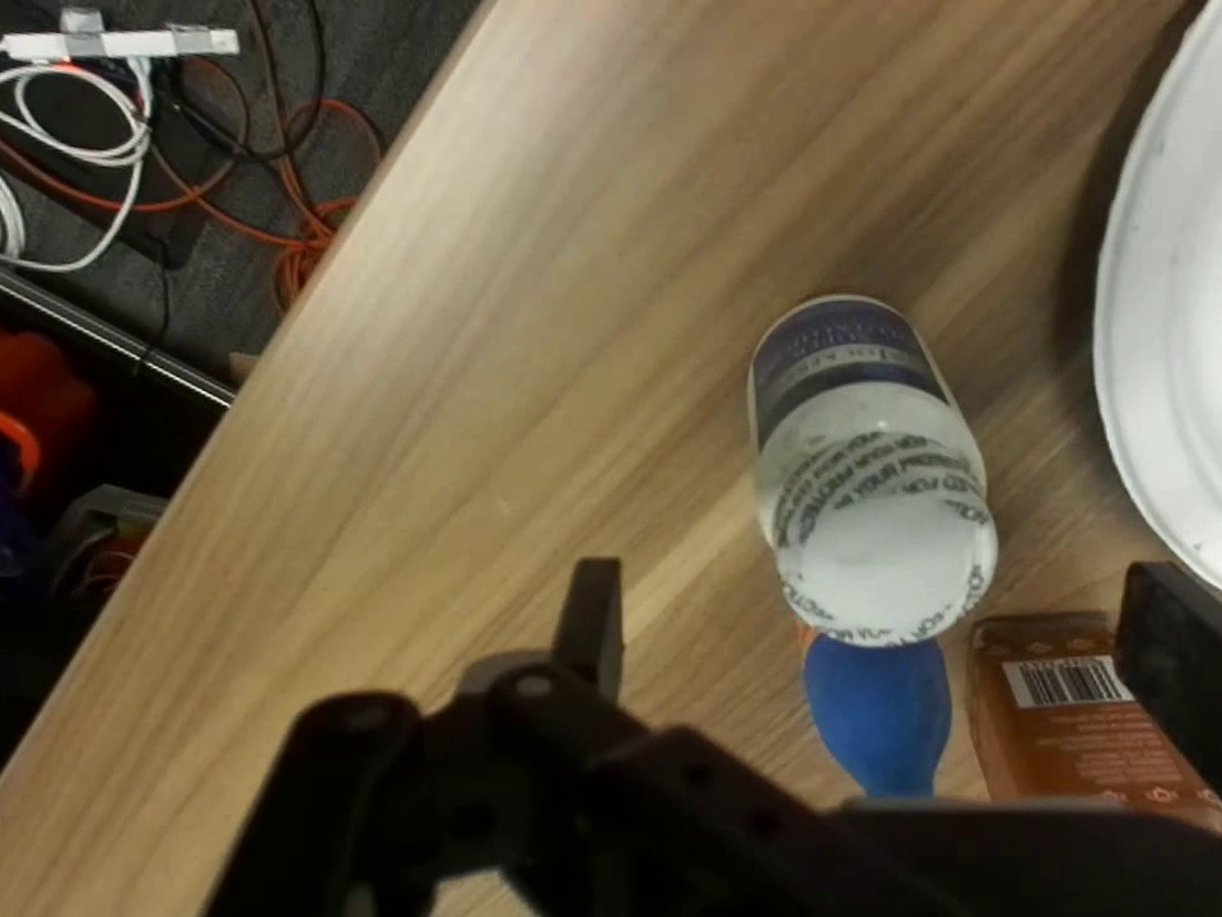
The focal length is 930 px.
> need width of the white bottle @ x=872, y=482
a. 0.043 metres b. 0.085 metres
a.
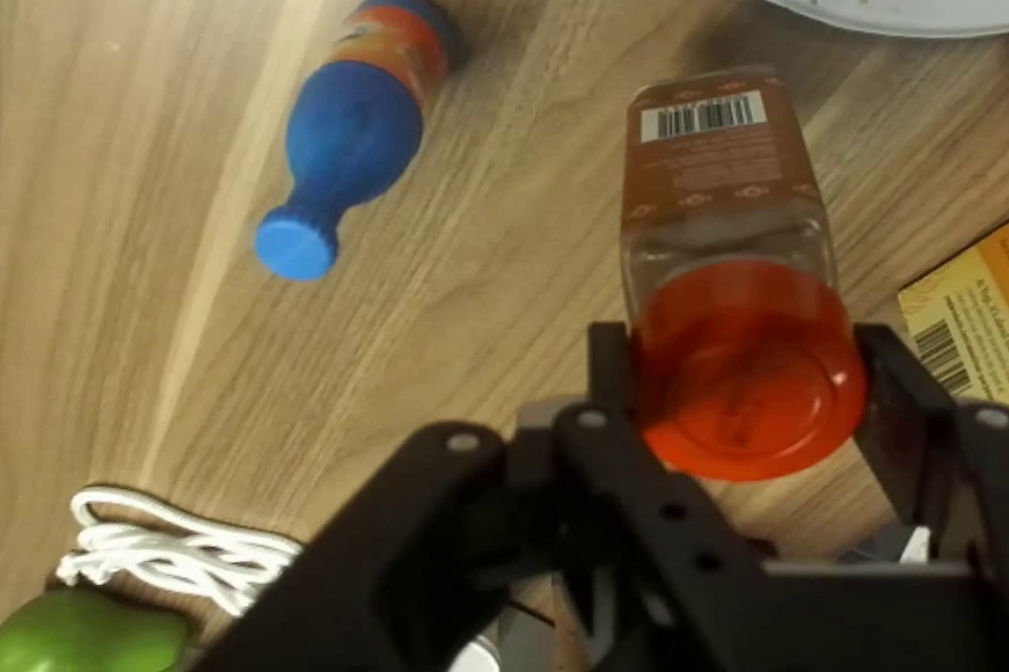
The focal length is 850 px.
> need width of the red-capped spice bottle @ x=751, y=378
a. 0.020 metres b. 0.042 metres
b.
